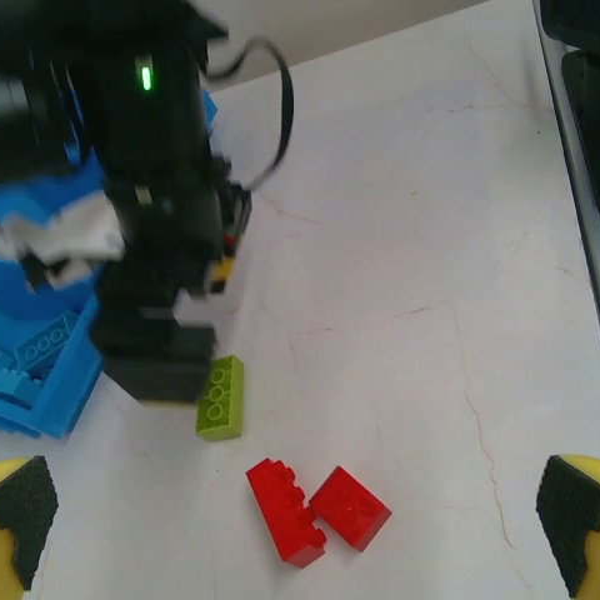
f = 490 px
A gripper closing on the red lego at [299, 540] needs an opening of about 25 mm.
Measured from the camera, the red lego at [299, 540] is 295 mm away.
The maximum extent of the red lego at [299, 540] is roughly 68 mm.
